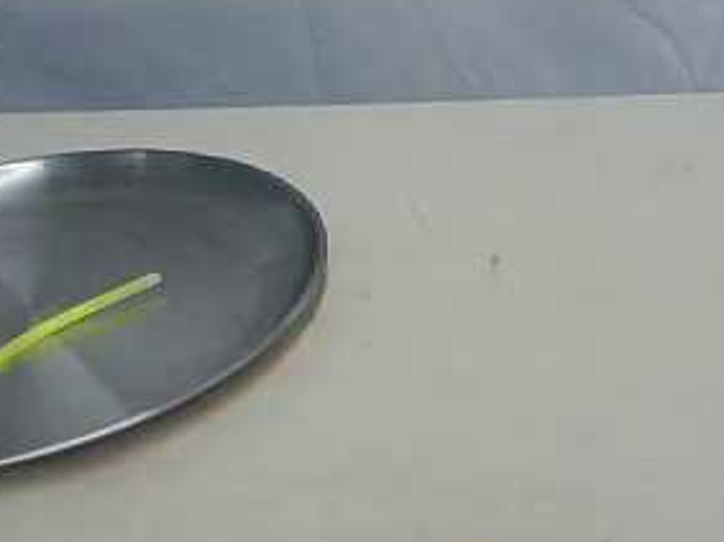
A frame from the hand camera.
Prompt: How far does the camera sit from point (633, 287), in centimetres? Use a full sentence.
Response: The z-distance from the camera to point (633, 287) is 52.2 centimetres.

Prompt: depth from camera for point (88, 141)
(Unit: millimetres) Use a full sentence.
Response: Point (88, 141) sits 726 millimetres from the camera.

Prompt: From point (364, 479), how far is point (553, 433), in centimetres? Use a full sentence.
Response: The 3D distance between point (364, 479) and point (553, 433) comes to 7.0 centimetres.

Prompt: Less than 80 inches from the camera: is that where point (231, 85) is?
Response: Yes.

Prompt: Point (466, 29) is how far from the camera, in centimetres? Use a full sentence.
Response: The range from the camera to point (466, 29) is 82.2 centimetres.

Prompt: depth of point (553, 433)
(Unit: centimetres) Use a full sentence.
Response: Seen from the camera, point (553, 433) lies at a depth of 44.3 centimetres.

